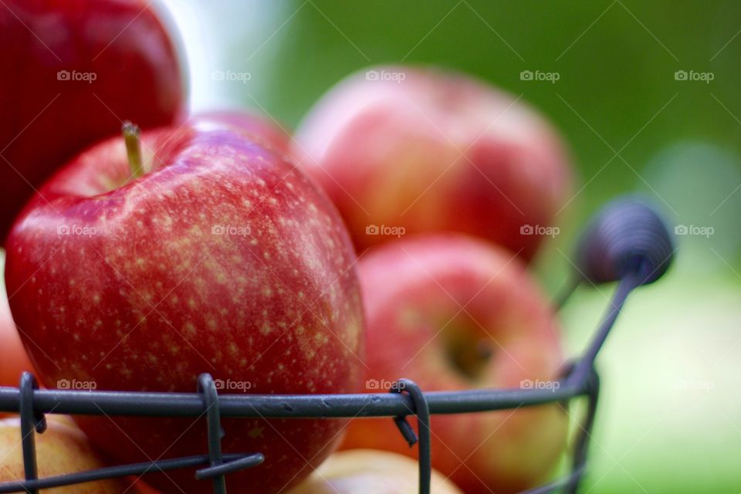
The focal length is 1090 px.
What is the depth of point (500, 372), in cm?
28.4
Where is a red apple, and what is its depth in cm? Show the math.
Location: (434, 158)
Edge pixels: (298, 130), (569, 188)
Size in pixels = √((569 − 298)² + (188 − 130)²) = 277 px
Physical size ≈ 8.4 cm
Distance from the camera = focal length × physical size / size in pixels = 1090 × 8.4 / 277 = 33.1 cm
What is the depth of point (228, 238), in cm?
21.2
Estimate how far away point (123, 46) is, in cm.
24.9
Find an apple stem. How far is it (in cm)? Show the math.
Location: (133, 147)
Edge pixels: (127, 120), (137, 177)
Size in pixels = √((137 − 127)² + (177 − 120)²) = 58 px
Physical size ≈ 1.2 cm
Distance from the camera = focal length × physical size / size in pixels = 1090 × 1.2 / 58 = 22.6 cm
